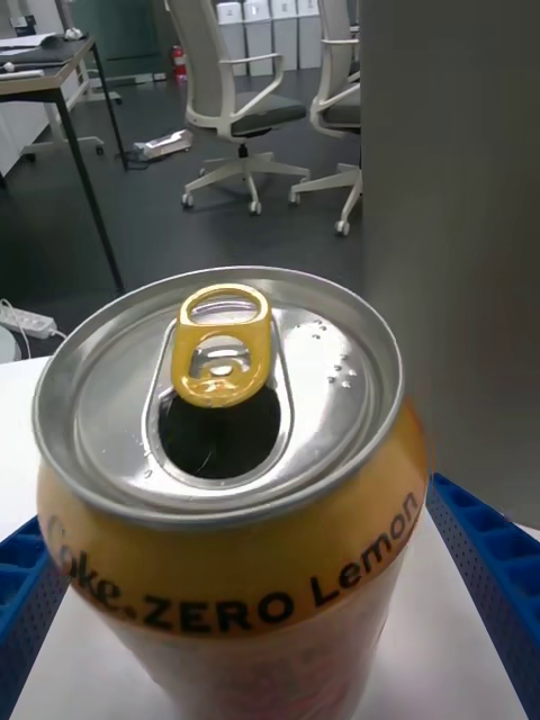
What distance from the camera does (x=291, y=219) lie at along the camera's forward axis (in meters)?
2.050

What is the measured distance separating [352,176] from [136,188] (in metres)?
1.226

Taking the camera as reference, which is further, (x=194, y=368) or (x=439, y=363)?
(x=439, y=363)

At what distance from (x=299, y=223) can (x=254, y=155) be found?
54.5cm

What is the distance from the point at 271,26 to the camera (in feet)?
12.804

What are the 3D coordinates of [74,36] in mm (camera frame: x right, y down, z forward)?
(-878, -1479, 1987)

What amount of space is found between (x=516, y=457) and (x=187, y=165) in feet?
9.675

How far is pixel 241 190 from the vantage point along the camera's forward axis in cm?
236.0

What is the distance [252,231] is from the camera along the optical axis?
6.537ft

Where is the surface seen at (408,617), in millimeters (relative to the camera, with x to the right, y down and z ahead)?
(48, 88, 151)

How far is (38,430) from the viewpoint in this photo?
2.36 inches

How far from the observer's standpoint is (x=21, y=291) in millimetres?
1765

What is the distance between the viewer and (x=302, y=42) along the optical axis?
402.9 centimetres

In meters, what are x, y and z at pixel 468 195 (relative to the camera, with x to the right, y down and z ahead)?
(0.050, -0.042, 0.111)

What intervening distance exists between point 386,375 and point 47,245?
2.312 meters

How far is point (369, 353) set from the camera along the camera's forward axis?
7.1cm

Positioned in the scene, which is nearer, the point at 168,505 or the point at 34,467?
the point at 168,505

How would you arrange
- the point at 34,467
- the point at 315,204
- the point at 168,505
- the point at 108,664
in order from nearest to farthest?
1. the point at 168,505
2. the point at 108,664
3. the point at 34,467
4. the point at 315,204

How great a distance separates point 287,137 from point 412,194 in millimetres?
3188

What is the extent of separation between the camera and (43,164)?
301.5cm

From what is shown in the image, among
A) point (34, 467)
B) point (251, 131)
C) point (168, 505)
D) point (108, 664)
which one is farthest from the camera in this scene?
point (251, 131)

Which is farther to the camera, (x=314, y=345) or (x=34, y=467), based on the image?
(x=34, y=467)

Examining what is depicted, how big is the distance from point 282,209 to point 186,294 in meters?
2.187
